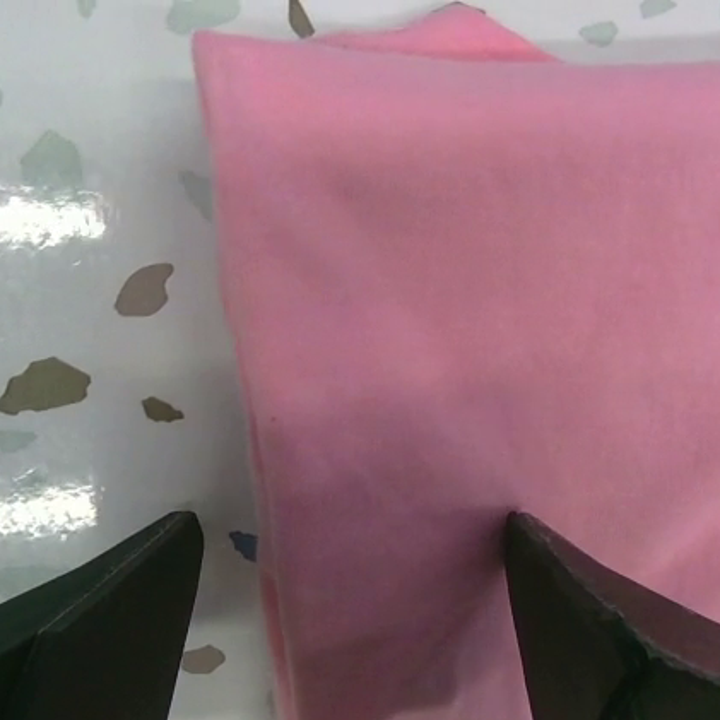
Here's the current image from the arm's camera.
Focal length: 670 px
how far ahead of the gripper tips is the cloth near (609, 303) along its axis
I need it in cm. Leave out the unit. 2.7
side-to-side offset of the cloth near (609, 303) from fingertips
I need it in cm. right: 5.4
